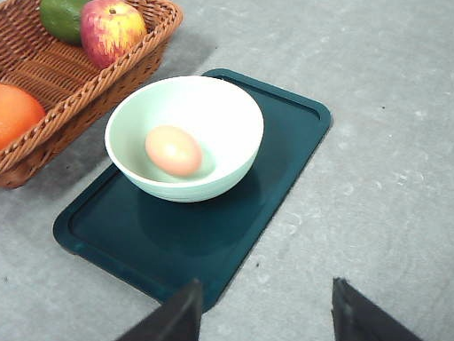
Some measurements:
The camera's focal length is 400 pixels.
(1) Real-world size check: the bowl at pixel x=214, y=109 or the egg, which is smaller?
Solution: The egg
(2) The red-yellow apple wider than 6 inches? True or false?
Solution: False
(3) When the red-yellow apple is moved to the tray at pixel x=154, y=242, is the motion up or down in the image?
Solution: Down
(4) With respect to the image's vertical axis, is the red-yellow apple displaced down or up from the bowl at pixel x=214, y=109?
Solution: Up
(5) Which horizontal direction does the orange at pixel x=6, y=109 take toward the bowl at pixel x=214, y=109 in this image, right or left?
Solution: Right
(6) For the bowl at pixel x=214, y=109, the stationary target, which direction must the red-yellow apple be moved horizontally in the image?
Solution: Right
